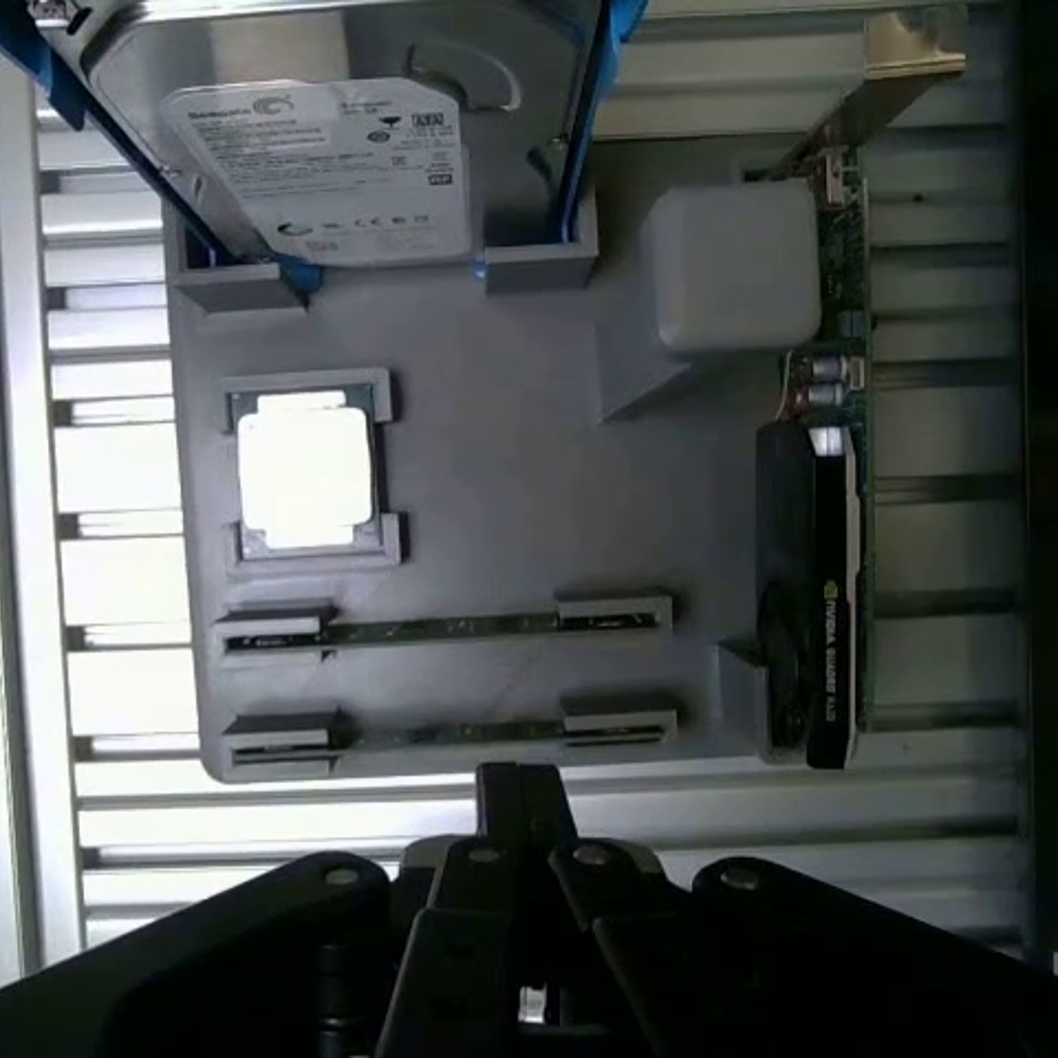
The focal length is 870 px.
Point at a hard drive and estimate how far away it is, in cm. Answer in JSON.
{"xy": [358, 133], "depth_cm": 19.0}
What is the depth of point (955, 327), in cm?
29.3
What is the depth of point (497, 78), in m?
0.17
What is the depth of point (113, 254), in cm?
30.0
